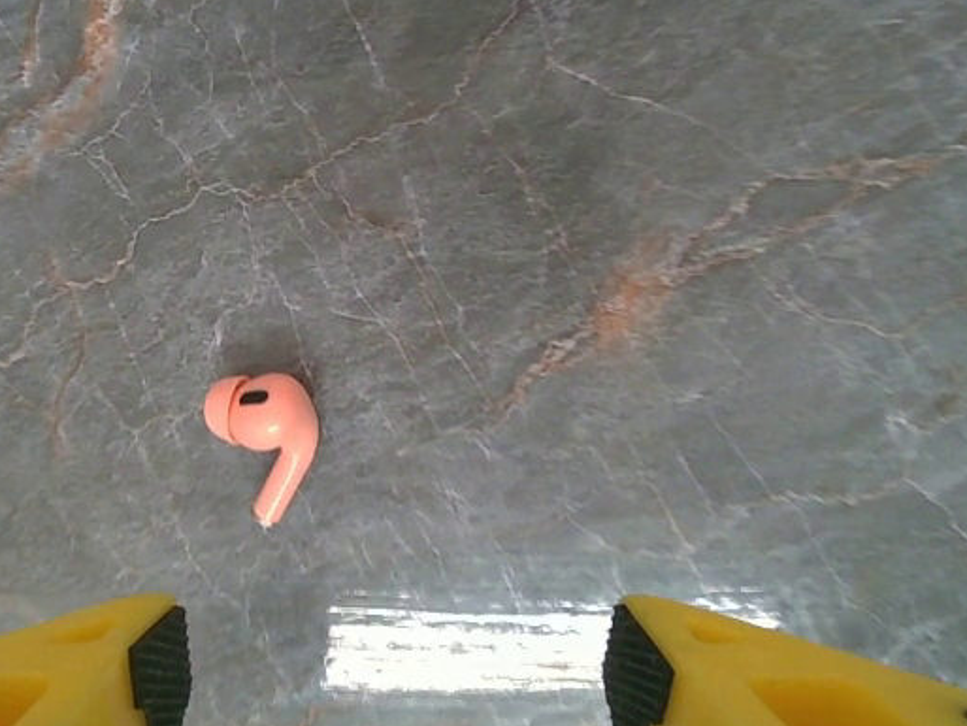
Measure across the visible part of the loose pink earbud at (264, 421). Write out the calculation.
True span ≈ 2.5 cm
Edge pixels: (241, 376), (299, 487)
Apparent span = sqrt((299 - 241)^2 + (487 - 376)^2) = 125 px
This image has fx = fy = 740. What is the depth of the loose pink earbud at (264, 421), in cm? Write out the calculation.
Distance = focal length * true span / apparent span = 740 * 2.5 / 125 = 14.8 cm
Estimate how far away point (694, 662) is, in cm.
7.1
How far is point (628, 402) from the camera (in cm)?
13.9
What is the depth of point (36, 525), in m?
0.170
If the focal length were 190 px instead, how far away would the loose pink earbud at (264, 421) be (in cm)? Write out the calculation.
Distance = focal length * true span / apparent span = 190 * 2.5 / 125 = 3.8 cm
